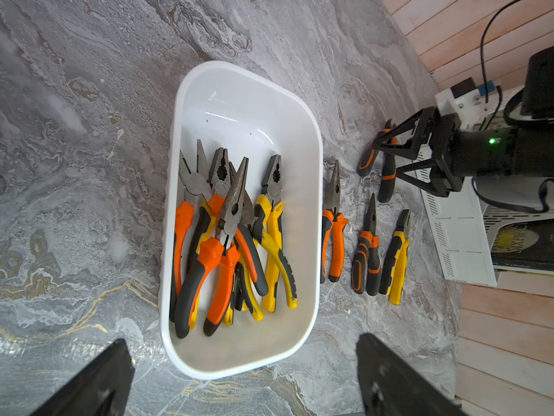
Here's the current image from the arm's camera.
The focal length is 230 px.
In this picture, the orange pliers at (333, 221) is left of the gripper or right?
Right.
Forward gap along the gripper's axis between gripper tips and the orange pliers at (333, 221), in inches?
9.0 inches.
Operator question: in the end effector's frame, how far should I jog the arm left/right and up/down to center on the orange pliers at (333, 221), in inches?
5.1 inches right; 2.9 inches down.
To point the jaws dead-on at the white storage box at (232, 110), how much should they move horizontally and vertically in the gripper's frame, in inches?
0.5 inches left; 2.6 inches up.
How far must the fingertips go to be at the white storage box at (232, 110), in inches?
8.9 inches.
